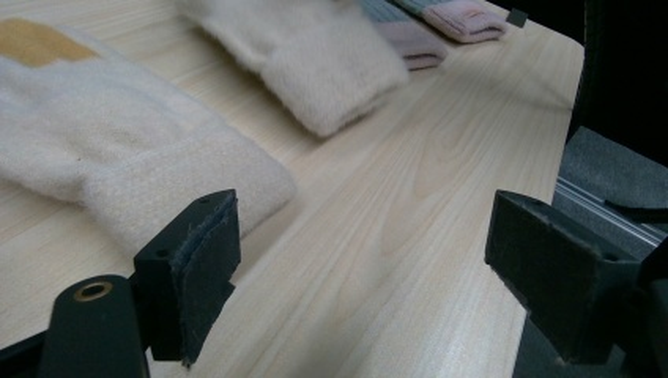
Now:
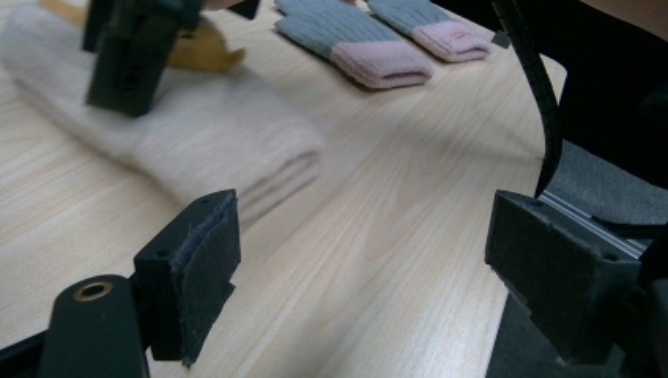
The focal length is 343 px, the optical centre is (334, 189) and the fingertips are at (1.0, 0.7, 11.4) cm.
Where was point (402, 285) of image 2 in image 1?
[421, 280]
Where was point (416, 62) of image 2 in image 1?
[428, 43]
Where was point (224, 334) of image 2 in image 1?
[236, 335]
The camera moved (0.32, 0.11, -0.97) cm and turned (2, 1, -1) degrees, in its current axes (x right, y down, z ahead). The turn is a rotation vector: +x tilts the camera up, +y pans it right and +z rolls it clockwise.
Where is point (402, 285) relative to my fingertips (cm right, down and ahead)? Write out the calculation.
In image 1: (421, 280)
Lens distortion: small
Without the rotation = (421, 280) rotated by (-2, -1, 1) degrees = (414, 294)
Disparity in x = 414 - 402 = 12 px
Pixels from centre = 414 - 334 = 80 px
Depth = (focal length · move right - pixels from centre · move ahead) / disparity = (343 · 0.32 - 80 · (-0.97)) / 12 = (109.76 - (-77.6)) / 12 = 187.36 / 12 = 15.6 cm
Right of the camera = (x - centre x) · depth / focal length = (402 - 334) · 15.6 / 343 = 3.1 cm
Down from the camera = (y - centre y) · depth / focal length = (285 - 189) · 15.6 / 343 = 4.4 cm
Offset = (right, down, depth) - fingertips = (3.1, 4.4, 15.6) - (1.0, 0.7, 11.4) = (2.1, 3.7, 4.2) cm
Would closing now pinch that exact spot? no
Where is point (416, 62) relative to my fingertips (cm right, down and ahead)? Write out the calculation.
In image 1: (428, 43)
Lens distortion: small
Without the rotation = (428, 43) rotated by (-2, -1, 1) degrees = (423, 59)
Disparity in x = 423 - 416 = 7 px, too small to triangulate
Depth by eye ≈ 28.0 cm
Right of the camera = (x - centre x) · depth / focal length = (416 - 334) · 28.0 / 343 = 6.7 cm
Down from the camera = (y - centre y) · depth / focal length = (62 - 189) · 28.0 / 343 = -10.4 cm
Offset = (right, down, depth) - fingertips = (6.7, -10.4, 28.0) - (1.0, 0.7, 11.4) = (5.7, -11.1, 16.6) cm
Would closing now pinch that exact spot? no
